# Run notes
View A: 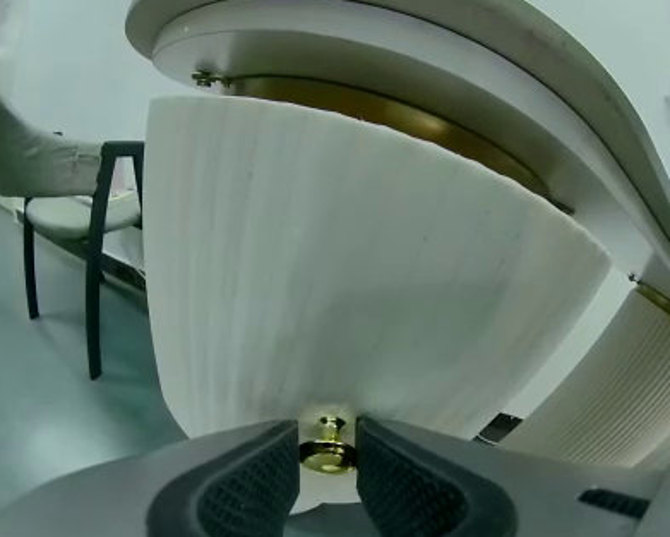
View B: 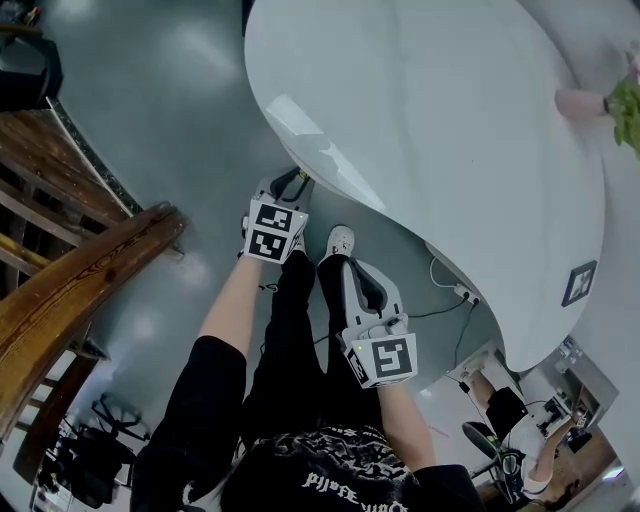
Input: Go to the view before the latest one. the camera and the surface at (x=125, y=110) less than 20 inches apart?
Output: Nope
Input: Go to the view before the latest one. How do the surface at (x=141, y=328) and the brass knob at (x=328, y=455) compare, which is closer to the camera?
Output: brass knob at (x=328, y=455)
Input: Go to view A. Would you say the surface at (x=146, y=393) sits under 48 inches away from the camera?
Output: Yep
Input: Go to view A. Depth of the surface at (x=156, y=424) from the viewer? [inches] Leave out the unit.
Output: 21.1
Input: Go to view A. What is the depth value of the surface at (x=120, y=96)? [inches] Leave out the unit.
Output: 27.9
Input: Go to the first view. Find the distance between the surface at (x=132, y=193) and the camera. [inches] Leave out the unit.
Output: 25.1
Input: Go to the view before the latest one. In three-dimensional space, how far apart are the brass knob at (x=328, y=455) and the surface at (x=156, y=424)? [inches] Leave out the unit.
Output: 28.8
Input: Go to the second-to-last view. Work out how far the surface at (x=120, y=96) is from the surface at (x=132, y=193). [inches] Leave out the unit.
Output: 18.7
